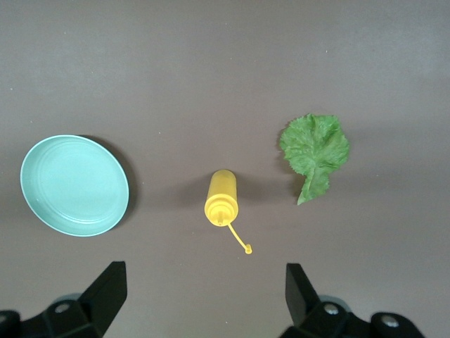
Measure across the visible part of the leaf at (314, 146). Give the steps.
Actual span ≈ 14.0 cm
Edges: (305, 116), (327, 188)
Span in pixels = √((327 - 305)² + (188 - 116)²) = 75 px
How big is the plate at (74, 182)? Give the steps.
Actual span ≈ 19.7 cm
Edges: (35, 146), (114, 225)
Span in pixels = √((114 - 35)² + (225 - 146)²) = 112 px
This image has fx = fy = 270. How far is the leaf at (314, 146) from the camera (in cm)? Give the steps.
Distance = focal length × actual span / span in pixels = 270 × 14.0 / 75 = 50.4 cm
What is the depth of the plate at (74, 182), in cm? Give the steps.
Distance = focal length × actual span / span in pixels = 270 × 19.7 / 112 = 47.5 cm
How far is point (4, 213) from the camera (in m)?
0.541
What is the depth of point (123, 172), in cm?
48.7
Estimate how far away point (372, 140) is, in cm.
48.6
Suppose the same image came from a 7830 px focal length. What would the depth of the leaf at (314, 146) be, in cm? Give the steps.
Distance = focal length × actual span / span in pixels = 7830 × 14.0 / 75 = 1461.6 cm
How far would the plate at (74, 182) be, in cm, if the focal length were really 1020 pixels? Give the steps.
Distance = focal length × actual span / span in pixels = 1020 × 19.7 / 112 = 179.4 cm
